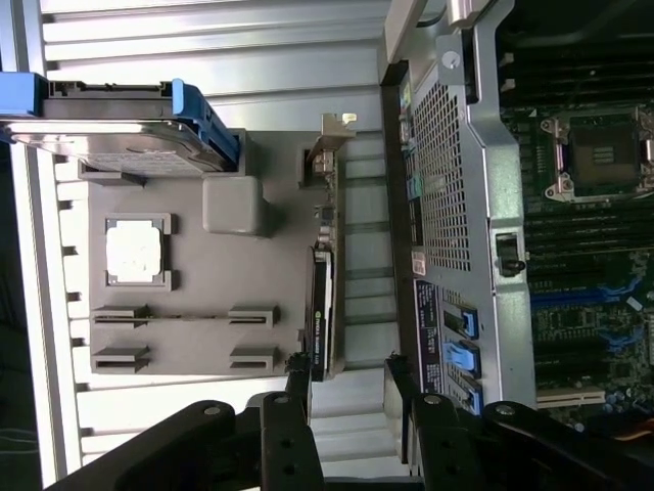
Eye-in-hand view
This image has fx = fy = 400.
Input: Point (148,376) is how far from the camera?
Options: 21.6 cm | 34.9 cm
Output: 34.9 cm
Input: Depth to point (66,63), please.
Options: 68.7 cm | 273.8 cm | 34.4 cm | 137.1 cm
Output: 34.4 cm
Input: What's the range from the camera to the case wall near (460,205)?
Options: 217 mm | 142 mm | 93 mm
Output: 217 mm
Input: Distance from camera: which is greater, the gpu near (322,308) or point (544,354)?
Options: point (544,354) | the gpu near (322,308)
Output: point (544,354)
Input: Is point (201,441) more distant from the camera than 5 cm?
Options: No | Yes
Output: Yes
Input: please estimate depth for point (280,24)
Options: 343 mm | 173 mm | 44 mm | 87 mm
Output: 343 mm
